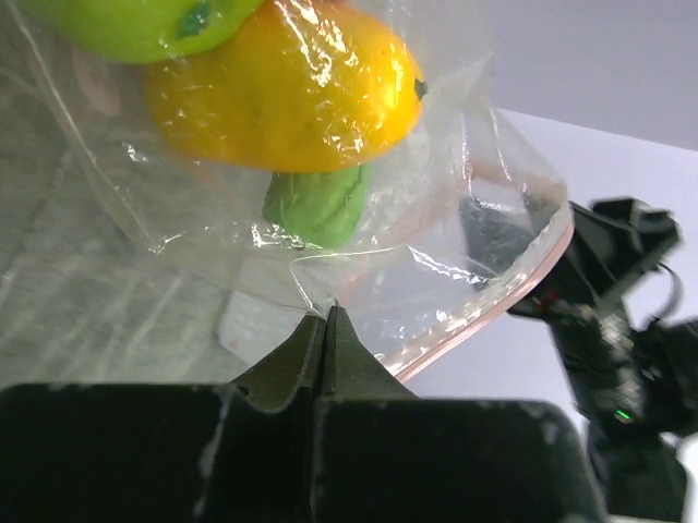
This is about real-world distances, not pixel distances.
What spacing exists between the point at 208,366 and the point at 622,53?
73.6 centimetres

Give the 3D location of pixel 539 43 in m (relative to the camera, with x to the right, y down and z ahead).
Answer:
(0.311, -0.359, 0.684)

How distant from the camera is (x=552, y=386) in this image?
73.7cm

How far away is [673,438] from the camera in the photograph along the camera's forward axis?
0.311 m

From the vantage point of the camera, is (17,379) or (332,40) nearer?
(332,40)

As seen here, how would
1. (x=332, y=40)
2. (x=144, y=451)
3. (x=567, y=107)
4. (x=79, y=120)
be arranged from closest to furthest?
(x=144, y=451)
(x=332, y=40)
(x=79, y=120)
(x=567, y=107)

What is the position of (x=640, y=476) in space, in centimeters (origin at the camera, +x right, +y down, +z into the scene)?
(21.6, 15.7, 31.1)

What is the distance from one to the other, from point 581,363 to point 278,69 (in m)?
0.299

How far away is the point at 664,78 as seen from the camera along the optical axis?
0.661 meters

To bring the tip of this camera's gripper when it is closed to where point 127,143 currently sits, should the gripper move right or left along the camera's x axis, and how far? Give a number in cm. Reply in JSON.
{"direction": "left", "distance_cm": 9.6}

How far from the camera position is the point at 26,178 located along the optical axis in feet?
0.548

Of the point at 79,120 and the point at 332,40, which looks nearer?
the point at 332,40

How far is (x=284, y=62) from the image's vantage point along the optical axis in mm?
139

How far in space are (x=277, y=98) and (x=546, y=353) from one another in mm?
744

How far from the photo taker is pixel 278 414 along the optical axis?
4.4 centimetres

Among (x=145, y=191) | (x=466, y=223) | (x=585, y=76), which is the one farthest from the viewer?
(x=585, y=76)

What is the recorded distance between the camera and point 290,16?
0.450ft

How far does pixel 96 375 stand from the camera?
238 millimetres

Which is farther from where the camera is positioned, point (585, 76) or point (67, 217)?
point (585, 76)

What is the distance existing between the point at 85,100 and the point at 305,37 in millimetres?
103

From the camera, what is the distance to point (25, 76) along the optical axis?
15.6 cm

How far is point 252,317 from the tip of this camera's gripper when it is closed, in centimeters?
25.3

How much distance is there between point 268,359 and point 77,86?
0.496 ft

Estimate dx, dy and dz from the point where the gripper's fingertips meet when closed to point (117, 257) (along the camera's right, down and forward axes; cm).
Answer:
(-11.8, -2.1, 7.9)

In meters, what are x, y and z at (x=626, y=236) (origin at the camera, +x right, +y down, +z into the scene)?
(0.182, -0.018, 0.276)

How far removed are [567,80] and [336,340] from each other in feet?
2.652

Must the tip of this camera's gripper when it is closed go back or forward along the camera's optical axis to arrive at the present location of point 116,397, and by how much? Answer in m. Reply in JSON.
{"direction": "back", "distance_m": 0.116}
